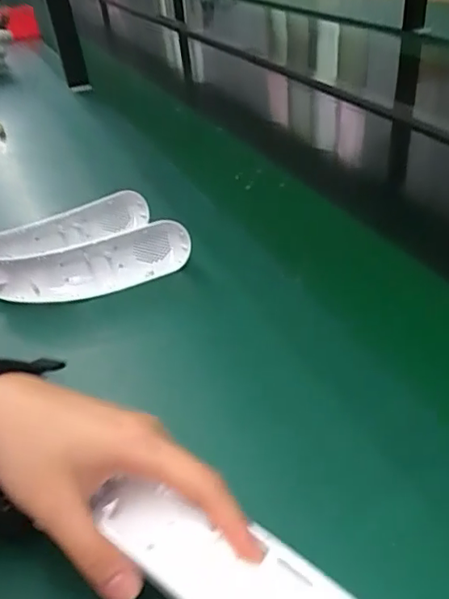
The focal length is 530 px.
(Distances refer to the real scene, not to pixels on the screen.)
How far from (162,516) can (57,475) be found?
0.193ft

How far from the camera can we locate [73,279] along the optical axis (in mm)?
544

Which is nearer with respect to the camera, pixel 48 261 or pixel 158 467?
pixel 158 467

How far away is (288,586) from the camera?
247mm

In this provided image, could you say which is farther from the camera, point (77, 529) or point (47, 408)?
point (47, 408)

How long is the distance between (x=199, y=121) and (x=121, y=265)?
69.7cm

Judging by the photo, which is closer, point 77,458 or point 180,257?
point 77,458

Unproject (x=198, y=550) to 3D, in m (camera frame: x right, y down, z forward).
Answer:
(-0.014, 0.127, 0.254)

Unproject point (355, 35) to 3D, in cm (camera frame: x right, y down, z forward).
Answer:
(42.8, -82.6, 184.5)

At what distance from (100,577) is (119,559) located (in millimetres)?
11

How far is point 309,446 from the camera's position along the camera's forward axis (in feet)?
1.394

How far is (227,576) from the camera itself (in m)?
0.244

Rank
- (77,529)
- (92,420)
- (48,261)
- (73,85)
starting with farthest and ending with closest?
(73,85)
(48,261)
(92,420)
(77,529)

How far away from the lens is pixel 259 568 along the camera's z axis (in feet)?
0.814

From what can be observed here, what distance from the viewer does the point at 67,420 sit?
0.264 meters

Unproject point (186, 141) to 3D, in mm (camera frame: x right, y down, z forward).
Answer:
(-77, -330, 1238)

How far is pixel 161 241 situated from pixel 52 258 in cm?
10.7

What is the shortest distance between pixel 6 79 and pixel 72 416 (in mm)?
1338

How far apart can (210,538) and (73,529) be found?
6.7cm

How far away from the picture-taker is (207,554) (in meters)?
0.253

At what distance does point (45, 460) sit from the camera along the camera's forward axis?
0.253 meters

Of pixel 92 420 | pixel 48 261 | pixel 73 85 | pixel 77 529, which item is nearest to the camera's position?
pixel 77 529

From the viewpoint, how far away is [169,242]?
57.0 centimetres
